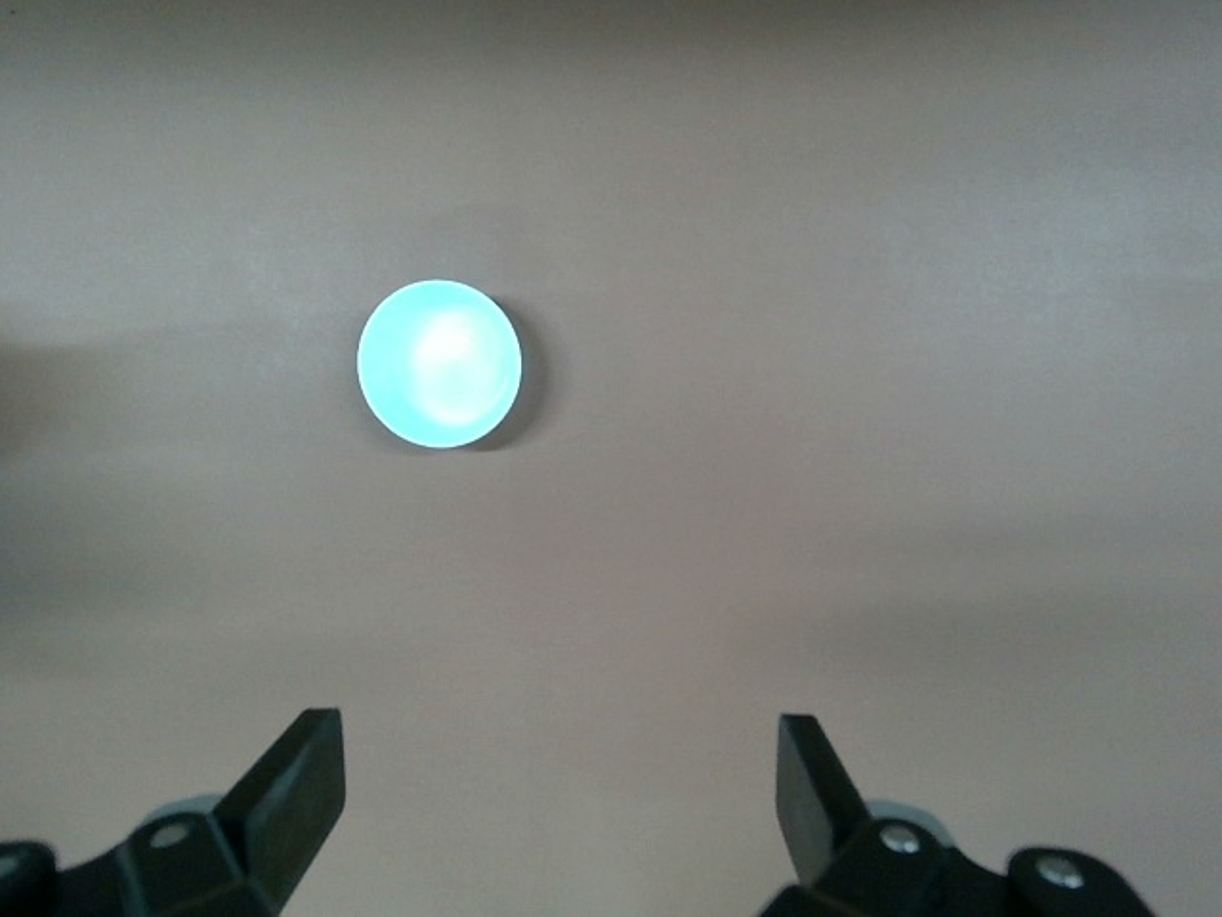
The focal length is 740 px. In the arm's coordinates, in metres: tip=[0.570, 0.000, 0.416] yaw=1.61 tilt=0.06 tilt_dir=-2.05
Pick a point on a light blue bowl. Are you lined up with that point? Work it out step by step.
Light blue bowl: at (440, 354)
Going straight down, the gripper lands at: (626, 492)
Gap right in the picture ≈ -0.140 m
Gap up in the picture ≈ 0.110 m
Picture right, in the arm's axes = (cos(yaw), sin(yaw)) = (cos(1.61), sin(1.61)) = (-0.039, 0.999)
Picture up, in the arm's axes = (-sin(yaw), cos(yaw)) = (-0.999, -0.039)
Move = gap right × picture right + gap up × picture up = -0.140 × (-0.039, 0.999) + 0.110 × (-0.999, -0.039) = (-0.104, -0.144) m
Goal = tip + move = (0.570, 0.000) + (-0.104, -0.144) = (0.466, -0.144) m
Length of the move = √((-0.104)² + (-0.144)²) = 0.178 m
Lined up (within 0.02 m)? 0.178 ≥ 0.02, so no
